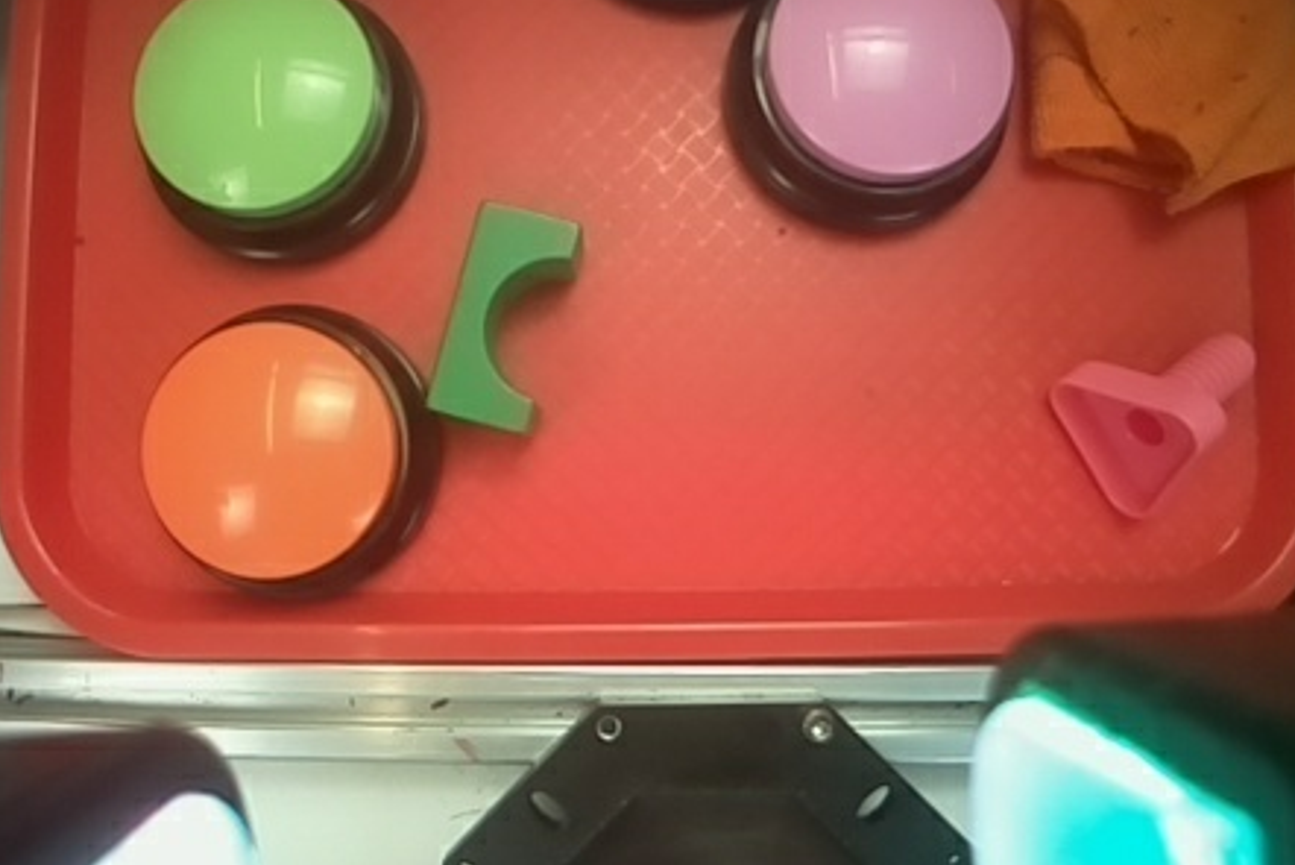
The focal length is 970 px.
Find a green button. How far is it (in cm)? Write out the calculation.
Position in the image: (259, 112)
Opposite edges: (136, 95), (382, 95)
Apparent size = 382 - 136 = 246 px
True size ≈ 6.8 cm
Depth = focal length · true size / apparent size = 970 · 6.8 / 246 = 26.8 cm
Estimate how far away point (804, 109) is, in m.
0.264
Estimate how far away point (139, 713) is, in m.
0.282
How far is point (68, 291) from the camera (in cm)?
28.7
